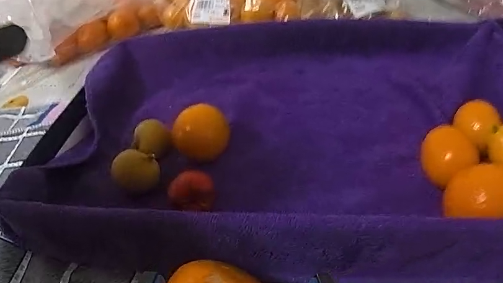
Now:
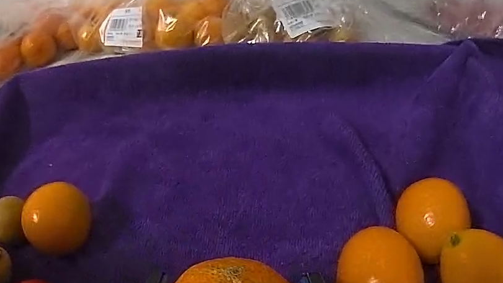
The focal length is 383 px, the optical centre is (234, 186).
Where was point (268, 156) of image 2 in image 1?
[354, 96]
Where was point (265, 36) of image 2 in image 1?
[336, 15]
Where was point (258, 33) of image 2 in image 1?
[330, 13]
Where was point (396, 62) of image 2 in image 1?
[440, 34]
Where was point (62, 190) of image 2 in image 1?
[207, 109]
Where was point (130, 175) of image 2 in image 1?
[248, 109]
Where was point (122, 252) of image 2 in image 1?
[256, 156]
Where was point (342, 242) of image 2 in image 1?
[420, 141]
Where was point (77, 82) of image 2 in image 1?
[185, 45]
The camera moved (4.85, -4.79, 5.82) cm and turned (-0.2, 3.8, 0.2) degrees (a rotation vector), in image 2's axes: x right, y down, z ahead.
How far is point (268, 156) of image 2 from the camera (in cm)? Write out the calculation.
Match in image 1: (354, 96)
Lens distortion: too large to triangulate
Estimated depth ≈ 20.0 cm
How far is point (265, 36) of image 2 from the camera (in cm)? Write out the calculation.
Match in image 1: (336, 15)
Lens distortion: too large to triangulate
Estimated depth ≈ 26.7 cm
